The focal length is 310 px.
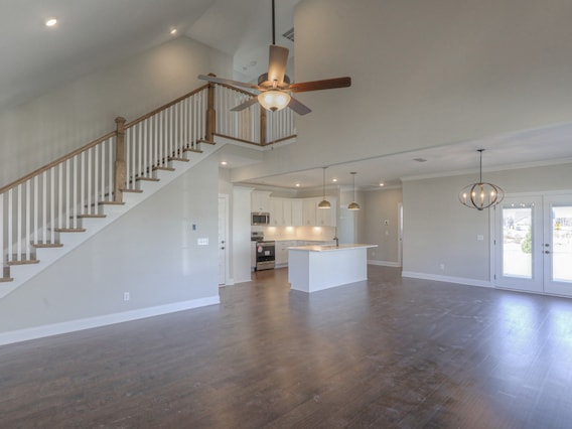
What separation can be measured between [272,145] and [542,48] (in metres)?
4.27

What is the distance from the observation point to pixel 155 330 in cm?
425

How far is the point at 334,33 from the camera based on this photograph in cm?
557

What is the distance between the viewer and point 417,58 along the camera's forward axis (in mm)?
4552

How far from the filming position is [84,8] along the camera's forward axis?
328 cm

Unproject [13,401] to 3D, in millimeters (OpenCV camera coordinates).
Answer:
(-2297, 1573, 2529)

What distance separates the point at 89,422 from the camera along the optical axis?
2263 mm

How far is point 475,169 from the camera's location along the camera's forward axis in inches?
289

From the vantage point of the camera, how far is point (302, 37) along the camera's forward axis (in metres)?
6.10

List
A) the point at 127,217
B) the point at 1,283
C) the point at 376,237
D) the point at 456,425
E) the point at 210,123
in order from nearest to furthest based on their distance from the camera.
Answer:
1. the point at 456,425
2. the point at 1,283
3. the point at 127,217
4. the point at 210,123
5. the point at 376,237

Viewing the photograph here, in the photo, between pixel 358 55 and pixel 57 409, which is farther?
pixel 358 55

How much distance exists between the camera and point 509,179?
23.2 feet

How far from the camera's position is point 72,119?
506 centimetres

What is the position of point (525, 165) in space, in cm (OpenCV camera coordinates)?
(502, -103, 675)

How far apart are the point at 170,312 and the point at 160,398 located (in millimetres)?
2651

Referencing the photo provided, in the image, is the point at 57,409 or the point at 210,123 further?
the point at 210,123

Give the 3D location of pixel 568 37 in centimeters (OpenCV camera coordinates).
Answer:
(306, -192, 351)

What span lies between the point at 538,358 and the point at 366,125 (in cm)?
368

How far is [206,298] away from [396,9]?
5.68 meters

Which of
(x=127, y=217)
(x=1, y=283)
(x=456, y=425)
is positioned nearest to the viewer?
(x=456, y=425)

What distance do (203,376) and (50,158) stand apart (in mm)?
4266

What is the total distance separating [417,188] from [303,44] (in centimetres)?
475

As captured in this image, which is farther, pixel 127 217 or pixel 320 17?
pixel 320 17
